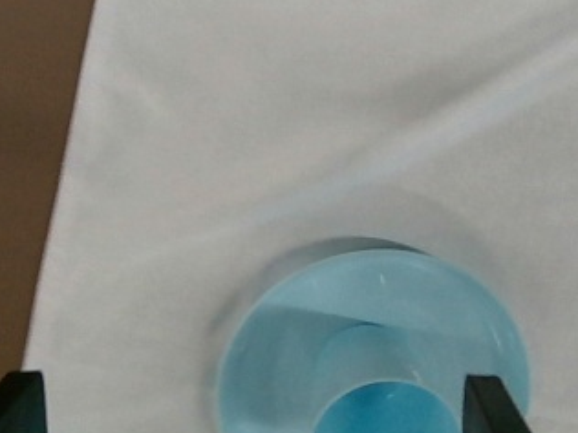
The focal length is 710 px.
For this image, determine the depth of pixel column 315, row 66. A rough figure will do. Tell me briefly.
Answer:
Around 38 cm.
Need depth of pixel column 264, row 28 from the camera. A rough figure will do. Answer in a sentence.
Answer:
It's 38 cm away.
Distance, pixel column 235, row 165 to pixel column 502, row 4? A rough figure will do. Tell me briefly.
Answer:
Somewhere around 17 cm.
